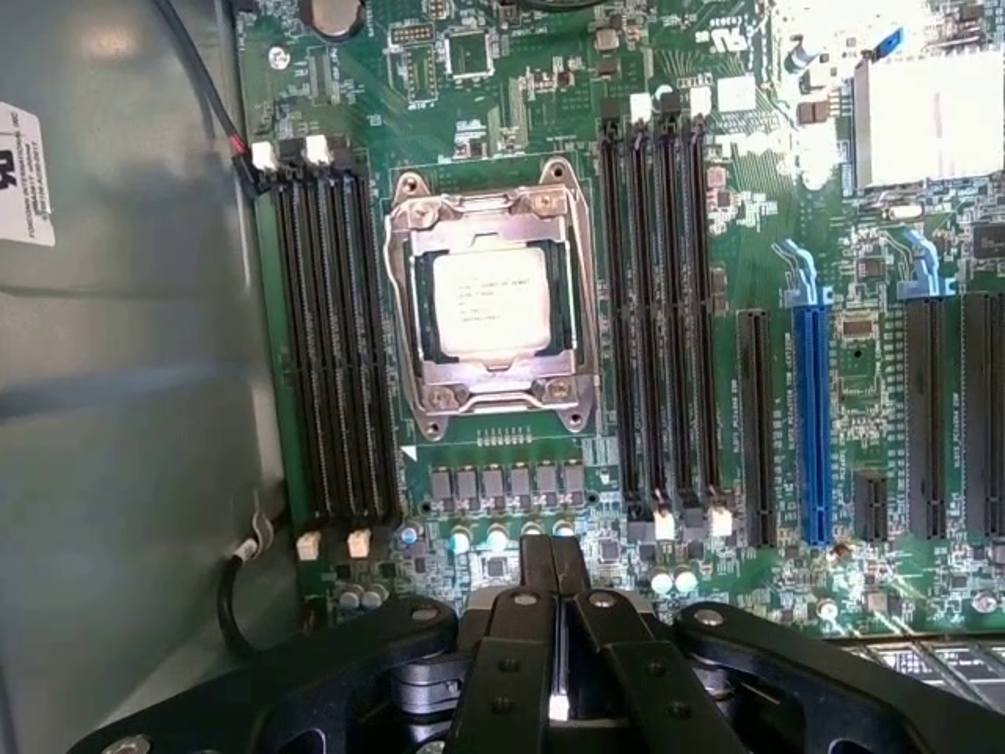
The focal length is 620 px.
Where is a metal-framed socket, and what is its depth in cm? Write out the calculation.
Location: (410, 340)
Opposite edges: (396, 312), (593, 293)
Apparent span = √((593 − 396)² + (312 − 293)²) = 198 px
Physical span ≈ 7.5 cm
Distance = focal length × physical span / apparent span = 620 × 7.5 / 198 = 23.5 cm
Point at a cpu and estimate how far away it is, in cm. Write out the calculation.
Location: (490, 300)
Opposite edges: (488, 250), (496, 364)
Apparent span = √((496 − 488)² + (364 − 250)²) = 114 px
Physical span ≈ 4.3 cm
Distance = focal length × physical span / apparent span = 620 × 4.3 / 114 = 23.4 cm
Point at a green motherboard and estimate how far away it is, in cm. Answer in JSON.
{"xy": [784, 204], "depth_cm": 22.6}
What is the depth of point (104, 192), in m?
0.164
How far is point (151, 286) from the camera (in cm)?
18.1
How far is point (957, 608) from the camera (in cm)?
23.7
